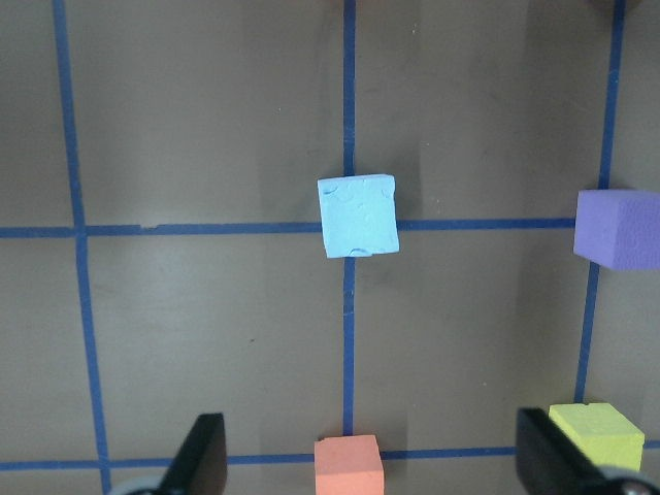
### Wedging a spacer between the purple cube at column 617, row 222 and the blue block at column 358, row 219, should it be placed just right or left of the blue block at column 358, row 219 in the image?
Right.

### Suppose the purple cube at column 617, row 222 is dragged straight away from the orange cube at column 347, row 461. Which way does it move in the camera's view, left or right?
Right.

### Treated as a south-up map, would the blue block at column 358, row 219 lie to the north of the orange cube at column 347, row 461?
No.

